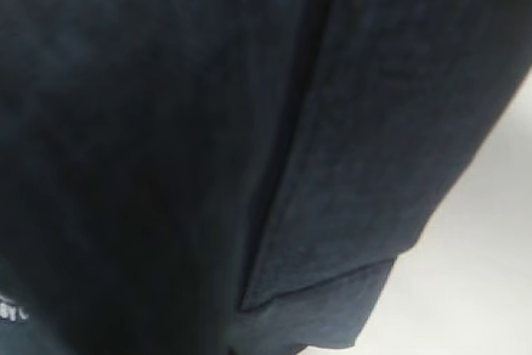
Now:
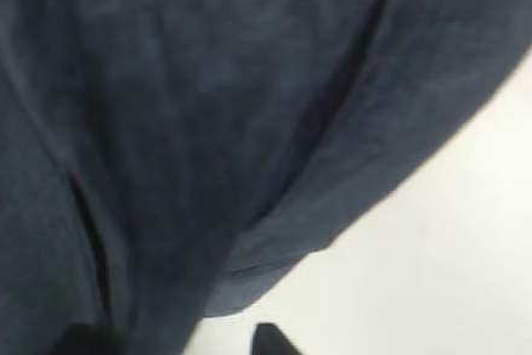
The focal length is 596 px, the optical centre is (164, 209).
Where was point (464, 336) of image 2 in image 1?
out of view
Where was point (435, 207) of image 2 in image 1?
[530, 228]
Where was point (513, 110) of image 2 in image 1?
out of view
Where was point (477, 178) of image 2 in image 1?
out of view
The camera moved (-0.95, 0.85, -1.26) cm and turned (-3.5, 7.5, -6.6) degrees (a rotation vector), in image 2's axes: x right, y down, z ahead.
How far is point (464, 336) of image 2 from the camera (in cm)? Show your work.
Match in image 1: out of view, so can't triangulate
Depth: about 26.3 cm
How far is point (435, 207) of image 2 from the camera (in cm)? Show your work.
Match in image 1: (530, 228)
Lens distortion: small
With the camera's turn undone = (530, 228) rotated by (3.5, -7.5, 6.6) degrees = (427, 226)
Parallax in y = 226 - 207 = 19 px
Pixels from centre = 226 - 209 = 17 px
Depth = (focal length * move down - pixels from centre * move ahead) / parallax = (596 * 0.85 - 17 * (-1.26)) / 19 = (506.6 - (-21.42)) / 19 = 528.02 / 19 = 27.8 cm
